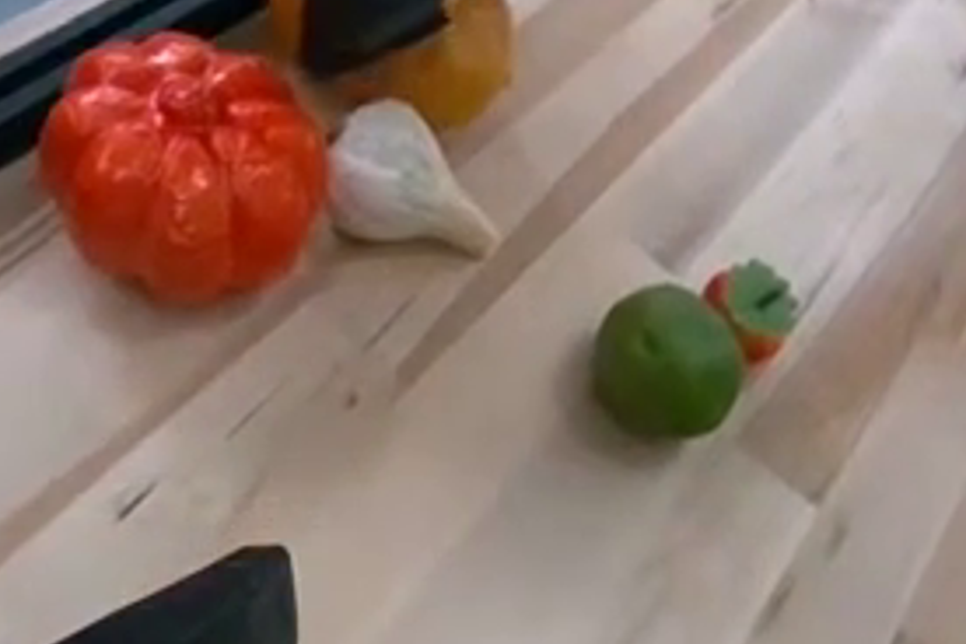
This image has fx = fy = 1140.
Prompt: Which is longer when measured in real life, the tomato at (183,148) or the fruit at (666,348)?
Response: the tomato

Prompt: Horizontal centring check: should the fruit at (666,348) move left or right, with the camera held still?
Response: left

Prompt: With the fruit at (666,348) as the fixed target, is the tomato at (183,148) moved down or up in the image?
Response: down

